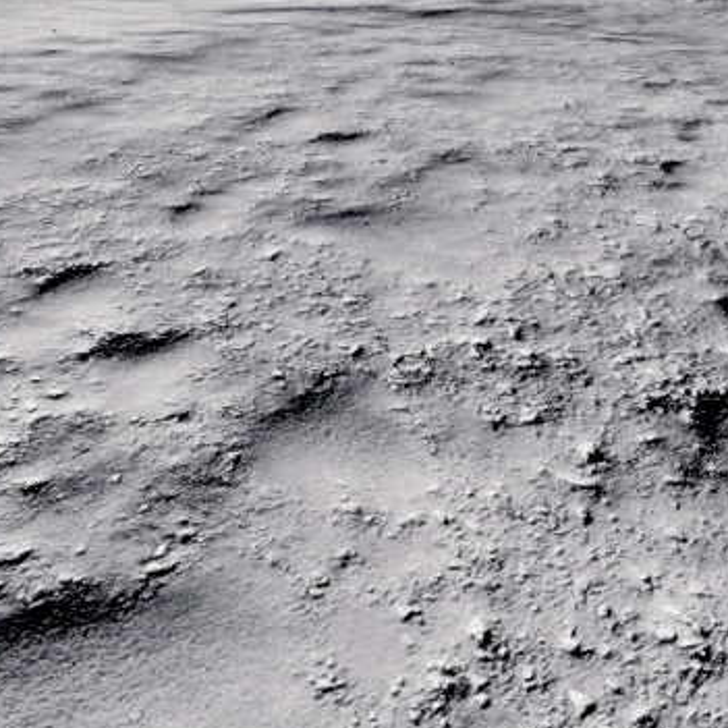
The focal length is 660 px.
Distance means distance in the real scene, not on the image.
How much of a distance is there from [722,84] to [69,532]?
1177 cm

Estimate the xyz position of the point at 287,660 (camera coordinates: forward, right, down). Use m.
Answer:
(2.27, -0.28, 1.09)

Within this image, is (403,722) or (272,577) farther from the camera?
(272,577)

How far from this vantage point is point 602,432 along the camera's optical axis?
3.62 metres

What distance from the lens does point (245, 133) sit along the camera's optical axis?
23.6 feet

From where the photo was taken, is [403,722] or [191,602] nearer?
[403,722]

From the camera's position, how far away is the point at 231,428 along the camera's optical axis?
3324 millimetres

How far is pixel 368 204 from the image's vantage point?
231 inches

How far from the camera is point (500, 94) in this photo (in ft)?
30.7

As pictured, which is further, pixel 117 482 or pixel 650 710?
pixel 117 482

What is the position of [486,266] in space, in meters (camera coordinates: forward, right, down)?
(5.09, 0.86, -0.66)

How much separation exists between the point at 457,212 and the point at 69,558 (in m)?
4.34

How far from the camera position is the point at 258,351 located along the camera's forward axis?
3936mm

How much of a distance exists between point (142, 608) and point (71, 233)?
362 centimetres

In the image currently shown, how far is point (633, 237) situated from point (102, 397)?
433cm

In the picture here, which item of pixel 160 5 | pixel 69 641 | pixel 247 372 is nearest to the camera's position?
pixel 69 641

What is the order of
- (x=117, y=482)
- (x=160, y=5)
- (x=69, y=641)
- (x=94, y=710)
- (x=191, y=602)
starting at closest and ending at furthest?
(x=94, y=710) < (x=69, y=641) < (x=191, y=602) < (x=117, y=482) < (x=160, y=5)

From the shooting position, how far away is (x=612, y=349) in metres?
4.30

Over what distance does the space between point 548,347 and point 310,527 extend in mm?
2127

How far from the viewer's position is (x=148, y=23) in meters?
11.9

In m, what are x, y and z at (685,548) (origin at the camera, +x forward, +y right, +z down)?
(2.97, 1.40, 0.83)

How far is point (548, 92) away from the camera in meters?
9.70

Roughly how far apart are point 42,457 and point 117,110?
5660 millimetres
